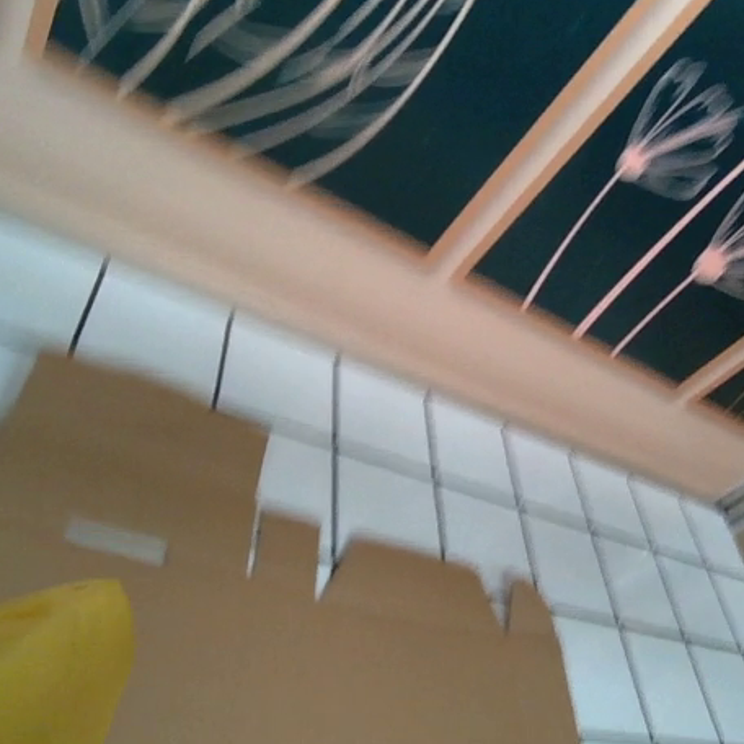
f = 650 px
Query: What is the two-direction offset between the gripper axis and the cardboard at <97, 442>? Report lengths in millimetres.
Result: 216 mm left, 141 mm down
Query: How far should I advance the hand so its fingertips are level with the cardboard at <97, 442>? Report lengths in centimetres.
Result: 26.9 cm
